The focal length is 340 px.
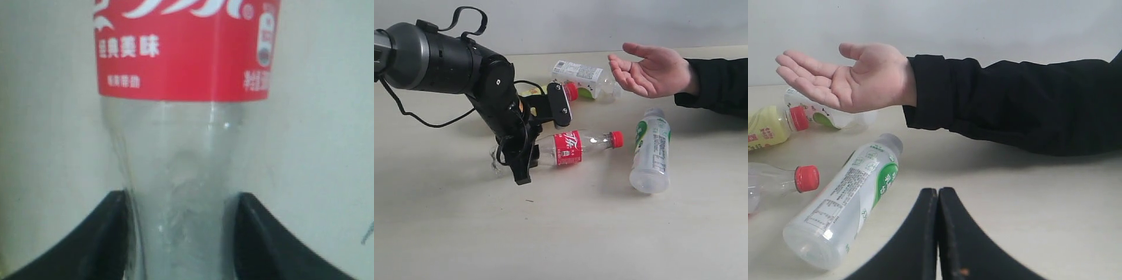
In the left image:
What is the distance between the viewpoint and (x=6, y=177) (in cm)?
17.4

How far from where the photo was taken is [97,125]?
16.0 centimetres

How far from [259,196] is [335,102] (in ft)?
0.165

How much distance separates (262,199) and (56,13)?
0.124m

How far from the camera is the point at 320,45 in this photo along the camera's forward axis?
135mm

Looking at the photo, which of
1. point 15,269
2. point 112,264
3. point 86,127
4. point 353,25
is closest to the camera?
point 112,264

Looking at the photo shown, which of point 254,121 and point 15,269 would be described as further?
point 15,269

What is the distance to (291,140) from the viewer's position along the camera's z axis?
144mm

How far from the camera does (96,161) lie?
0.536 ft

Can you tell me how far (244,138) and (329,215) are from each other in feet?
0.156

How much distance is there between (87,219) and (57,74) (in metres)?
0.089

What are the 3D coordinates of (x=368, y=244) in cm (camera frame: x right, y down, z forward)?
(7.6, 4.4, 14.7)

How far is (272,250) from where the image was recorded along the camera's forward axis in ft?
0.270

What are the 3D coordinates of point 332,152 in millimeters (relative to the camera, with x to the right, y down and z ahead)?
(60, 5, 142)

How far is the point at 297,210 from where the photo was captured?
15.0 cm

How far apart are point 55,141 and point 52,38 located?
49 mm

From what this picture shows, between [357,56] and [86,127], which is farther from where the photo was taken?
[86,127]

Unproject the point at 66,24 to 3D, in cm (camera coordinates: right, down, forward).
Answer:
(-5.5, -5.2, 15.3)

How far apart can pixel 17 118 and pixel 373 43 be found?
6.30 inches

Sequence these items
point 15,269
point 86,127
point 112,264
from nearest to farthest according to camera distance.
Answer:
point 112,264
point 86,127
point 15,269

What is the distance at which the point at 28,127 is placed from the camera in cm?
16.7

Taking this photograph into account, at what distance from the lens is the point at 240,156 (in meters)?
0.149

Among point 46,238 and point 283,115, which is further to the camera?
point 46,238
